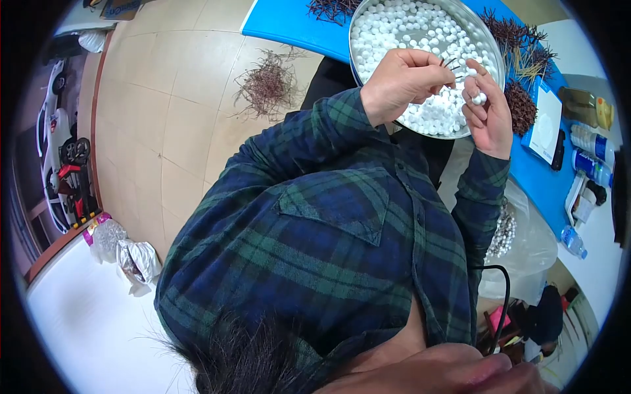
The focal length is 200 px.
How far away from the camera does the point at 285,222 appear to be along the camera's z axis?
160mm

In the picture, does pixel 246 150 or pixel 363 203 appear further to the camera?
pixel 246 150

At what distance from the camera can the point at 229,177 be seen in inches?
9.11

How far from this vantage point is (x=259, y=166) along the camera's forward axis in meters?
0.26

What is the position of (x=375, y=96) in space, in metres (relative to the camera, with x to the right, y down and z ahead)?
(0.056, -0.101, 0.182)

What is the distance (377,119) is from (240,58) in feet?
3.44

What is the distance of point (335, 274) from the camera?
141mm

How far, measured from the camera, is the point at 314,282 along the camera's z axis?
0.446 feet

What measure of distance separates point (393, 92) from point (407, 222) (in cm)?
12.8

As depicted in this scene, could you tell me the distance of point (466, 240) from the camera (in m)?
0.28

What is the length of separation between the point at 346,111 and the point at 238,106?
1001mm

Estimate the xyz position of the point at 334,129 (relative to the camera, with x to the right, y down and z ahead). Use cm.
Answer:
(1.6, -7.7, 22.2)

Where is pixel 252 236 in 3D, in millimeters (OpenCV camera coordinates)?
(-52, 31, 149)

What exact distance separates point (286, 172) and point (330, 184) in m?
0.11

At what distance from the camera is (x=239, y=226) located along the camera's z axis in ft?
0.51

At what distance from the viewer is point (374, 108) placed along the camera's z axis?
191mm

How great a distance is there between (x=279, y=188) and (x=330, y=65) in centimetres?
38.9

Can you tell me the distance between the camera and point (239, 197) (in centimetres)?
19.4

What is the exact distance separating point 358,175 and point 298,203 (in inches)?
2.86
